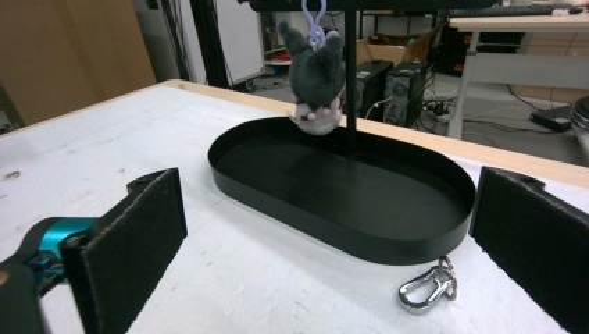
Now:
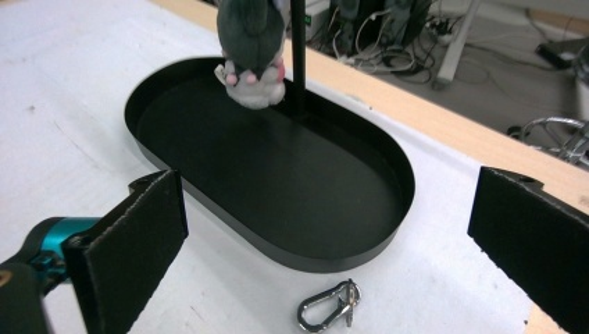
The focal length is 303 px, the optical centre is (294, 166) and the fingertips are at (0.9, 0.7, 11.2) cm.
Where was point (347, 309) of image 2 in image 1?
[445, 287]
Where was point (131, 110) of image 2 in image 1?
[213, 156]
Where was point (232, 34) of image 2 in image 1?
[313, 82]
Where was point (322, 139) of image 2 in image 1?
[377, 168]
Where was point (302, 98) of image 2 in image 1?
[354, 137]
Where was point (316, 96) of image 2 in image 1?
[366, 134]
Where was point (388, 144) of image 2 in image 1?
[439, 162]
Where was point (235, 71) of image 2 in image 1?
[311, 110]
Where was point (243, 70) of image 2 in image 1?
[317, 107]
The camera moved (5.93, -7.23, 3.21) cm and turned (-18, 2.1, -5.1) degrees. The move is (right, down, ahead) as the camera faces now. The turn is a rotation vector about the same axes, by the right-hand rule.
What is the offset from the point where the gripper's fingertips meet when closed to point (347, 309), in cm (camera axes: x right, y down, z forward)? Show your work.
Match in image 1: (445, 287)
Lens distortion: small
Without the rotation = (445, 287) rotated by (18, -2.1, 5.1) degrees = (415, 196)
Disparity in y = 196 - 309 = -113 px
Pixels from centre = 196 - 166 = 30 px
Depth = (focal length · move down - pixels from centre · move ahead) / disparity = (303 · (-7.23) - 30 · 3.21) / (-113) = (-2190.69 - 96.3) / (-113) = -2286.99 / (-113) = 20.2 cm
Right of the camera = (x - centre x) · depth / focal length = (347 - 294) · 20.2 / 303 = 3.5 cm
Down from the camera = (y - centre y) · depth / focal length = (309 - 166) · 20.2 / 303 = 9.5 cm
From the fingertips = (right, down, depth) - fingertips = (3.5, 9.5, 20.2) - (0.9, 0.7, 11.2) = (2.6, 8.8, 9.0) cm
Between the fingers? no
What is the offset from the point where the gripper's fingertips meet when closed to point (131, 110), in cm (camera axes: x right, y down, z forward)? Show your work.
Match in image 1: (213, 156)
Lens distortion: small
Without the rotation = (213, 156) rotated by (18, -2.1, 5.1) degrees = (201, 47)
Disparity in x = 201 - 131 = 70 px
Pixels from centre = 201 - 294 = -93 px
Depth = (focal length · move right - pixels from centre · move ahead) / disparity = (303 · 5.93 - (-93) · 3.21) / 70 = (1796.79 - (-298.53)) / 70 = 2095.32 / 70 = 29.9 cm
Right of the camera ≈ -16.2 cm
Down from the camera ≈ -5.6 cm
From the fingertips = (right, down, depth) - fingertips = (-16.2, -5.6, 29.9) - (0.9, 0.7, 11.2) = (-17.1, -6.3, 18.7) cm
Between the fingers? no
